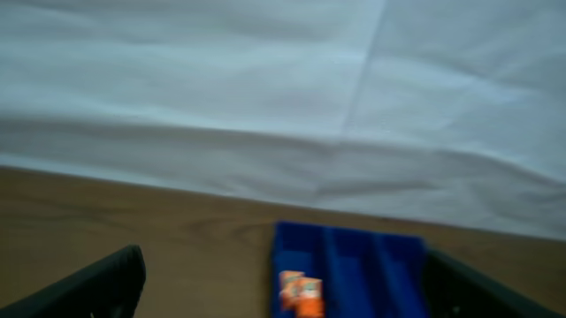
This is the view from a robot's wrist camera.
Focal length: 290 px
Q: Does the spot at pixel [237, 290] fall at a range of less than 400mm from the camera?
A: no
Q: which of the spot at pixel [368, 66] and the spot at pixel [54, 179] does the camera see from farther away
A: the spot at pixel [54, 179]
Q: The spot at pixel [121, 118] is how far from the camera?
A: 535mm
